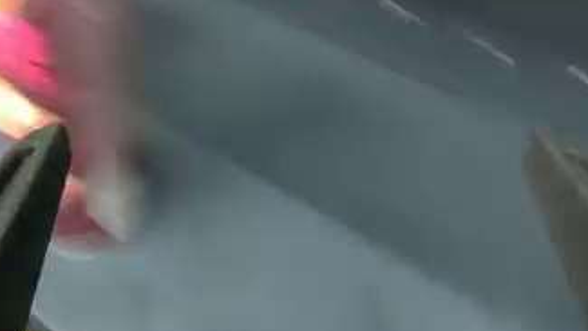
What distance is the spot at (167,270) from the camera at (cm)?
30.4
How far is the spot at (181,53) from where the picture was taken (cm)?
43.2
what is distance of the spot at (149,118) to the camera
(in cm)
38.3
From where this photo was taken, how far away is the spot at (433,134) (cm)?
39.4
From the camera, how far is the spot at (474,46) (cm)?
41.6
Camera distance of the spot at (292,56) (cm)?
43.8
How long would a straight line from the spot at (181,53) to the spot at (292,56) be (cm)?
8.1
